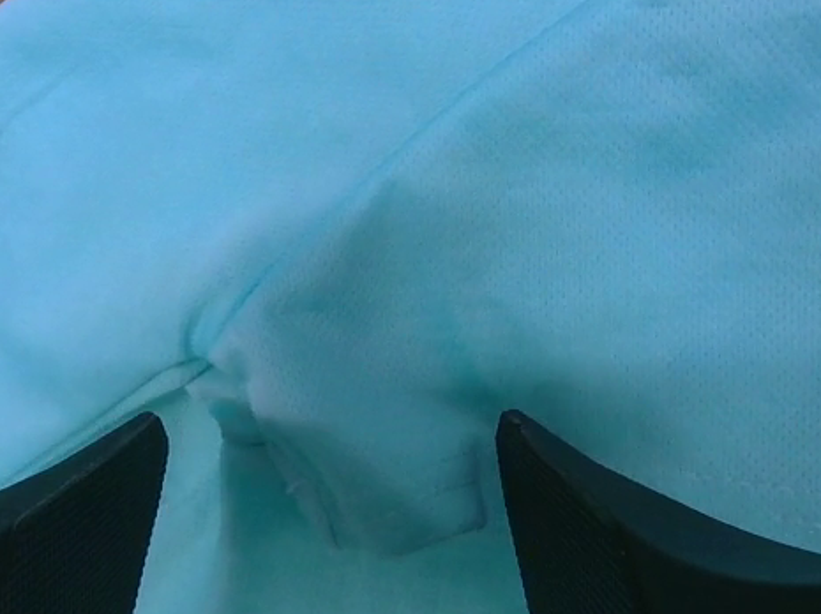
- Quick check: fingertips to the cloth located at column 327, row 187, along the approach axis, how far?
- 4.7 cm from the fingertips.
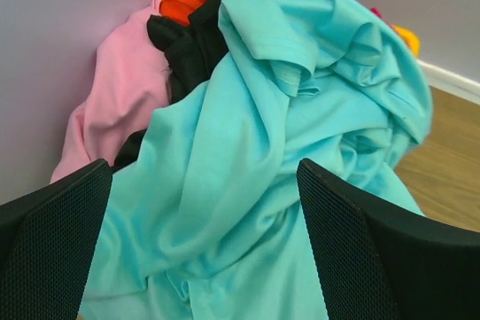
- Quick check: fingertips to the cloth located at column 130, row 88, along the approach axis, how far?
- 12.5 cm from the fingertips.
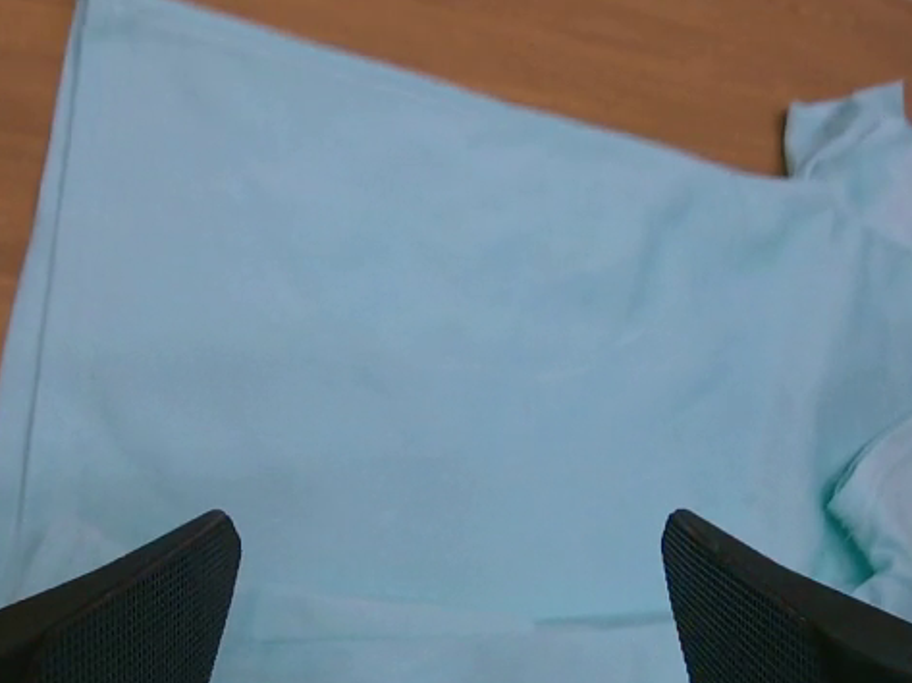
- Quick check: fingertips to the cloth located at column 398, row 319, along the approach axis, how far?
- 14.9 cm from the fingertips.
